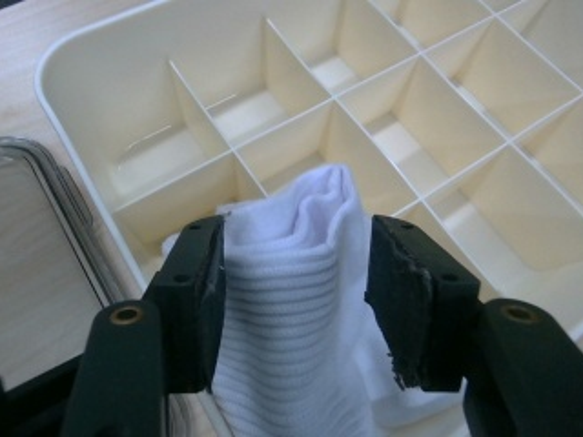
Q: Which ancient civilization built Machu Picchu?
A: The Inca civilization built Machu Picchu in the 15th century.
Q: What's the z-distance of the sock at (290, 301) from the camera, in metres?
A: 0.109 m.
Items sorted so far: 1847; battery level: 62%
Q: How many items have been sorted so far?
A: So far, 1847 items have been sorted.
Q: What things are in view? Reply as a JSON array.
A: ["white sock", "cream divided box", "clear plastic item", "black gripper", "table"]
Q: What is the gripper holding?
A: A white ribbed sock.
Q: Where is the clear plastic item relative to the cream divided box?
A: The clear plastic item is to the left of the cream divided box.
